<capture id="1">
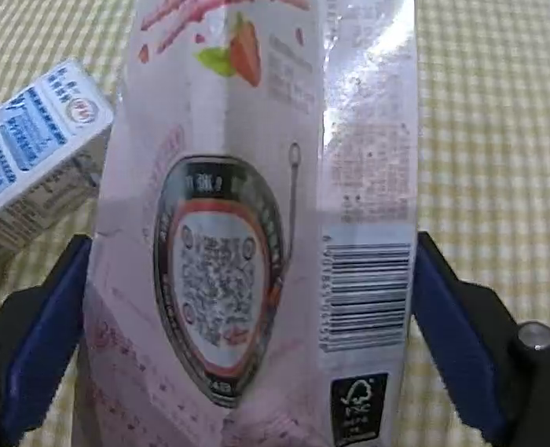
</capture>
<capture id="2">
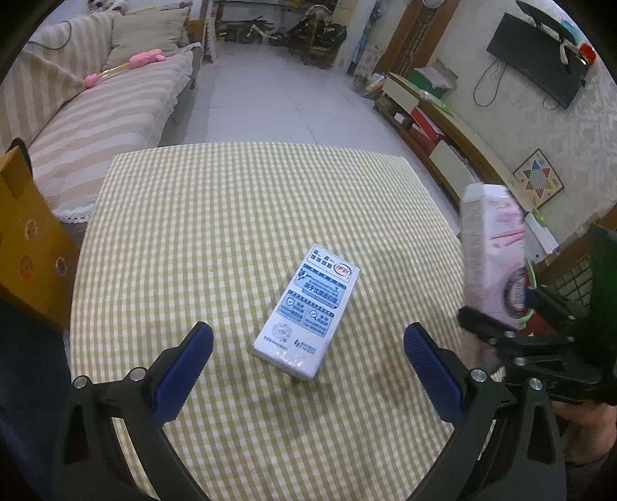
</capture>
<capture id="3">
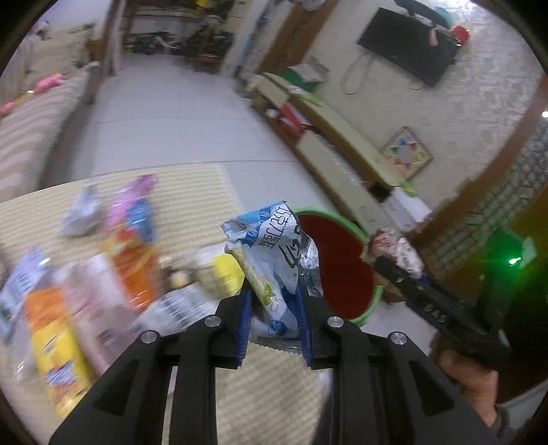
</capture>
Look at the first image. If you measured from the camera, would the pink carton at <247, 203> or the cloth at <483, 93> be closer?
The pink carton sits closer.
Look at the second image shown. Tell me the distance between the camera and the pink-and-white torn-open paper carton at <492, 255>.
Looks like 130 millimetres.
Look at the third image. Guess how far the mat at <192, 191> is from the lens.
Approximately 346 millimetres.
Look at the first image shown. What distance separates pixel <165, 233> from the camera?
Close to 83 millimetres.
